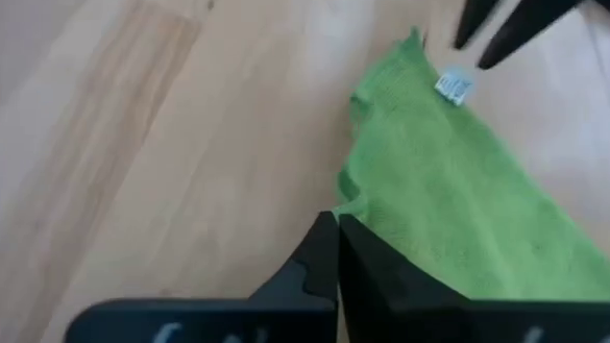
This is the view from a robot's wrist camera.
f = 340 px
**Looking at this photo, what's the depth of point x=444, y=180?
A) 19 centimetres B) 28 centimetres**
A

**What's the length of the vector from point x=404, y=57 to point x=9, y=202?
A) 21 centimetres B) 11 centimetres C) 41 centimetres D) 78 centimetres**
A

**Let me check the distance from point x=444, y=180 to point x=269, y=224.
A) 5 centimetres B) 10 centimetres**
B

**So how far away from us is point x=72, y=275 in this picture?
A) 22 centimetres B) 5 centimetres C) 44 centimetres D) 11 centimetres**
D

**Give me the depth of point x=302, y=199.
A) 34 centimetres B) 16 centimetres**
B

